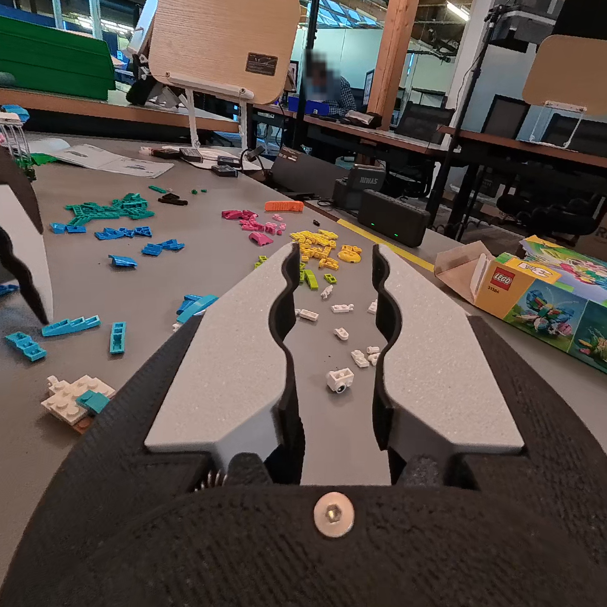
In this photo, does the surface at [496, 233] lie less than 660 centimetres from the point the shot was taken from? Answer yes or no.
yes
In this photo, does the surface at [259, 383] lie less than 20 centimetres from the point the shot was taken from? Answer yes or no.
yes
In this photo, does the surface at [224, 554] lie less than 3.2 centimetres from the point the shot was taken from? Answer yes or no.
no
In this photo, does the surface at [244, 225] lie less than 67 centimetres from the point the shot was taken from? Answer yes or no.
yes
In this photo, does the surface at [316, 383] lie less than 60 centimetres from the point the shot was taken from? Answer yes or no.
yes
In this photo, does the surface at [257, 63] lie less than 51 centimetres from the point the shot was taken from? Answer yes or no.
no
